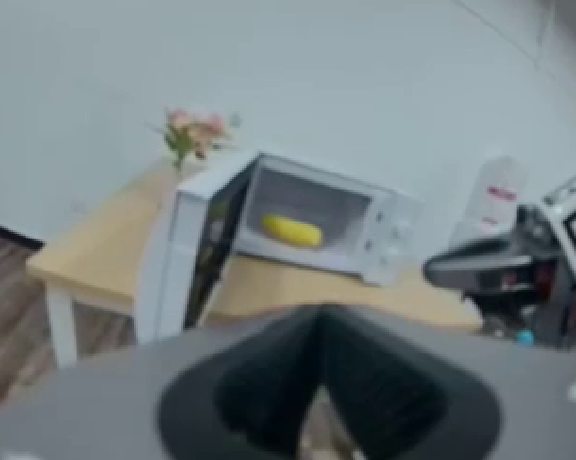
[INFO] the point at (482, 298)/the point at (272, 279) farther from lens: the point at (272, 279)
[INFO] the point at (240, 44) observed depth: 113.8 cm
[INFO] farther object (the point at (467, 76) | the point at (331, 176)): the point at (467, 76)
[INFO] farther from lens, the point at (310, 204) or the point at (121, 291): the point at (310, 204)
